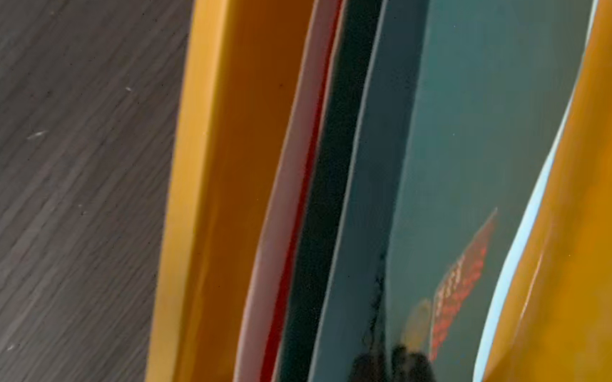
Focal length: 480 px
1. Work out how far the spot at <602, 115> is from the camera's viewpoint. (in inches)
About 6.9 inches.
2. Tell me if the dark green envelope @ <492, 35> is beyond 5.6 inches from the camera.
No.
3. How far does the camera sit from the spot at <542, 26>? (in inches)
About 4.7 inches.
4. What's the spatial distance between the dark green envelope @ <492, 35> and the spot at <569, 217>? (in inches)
About 4.7 inches.
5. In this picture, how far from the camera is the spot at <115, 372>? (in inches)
About 7.7 inches.
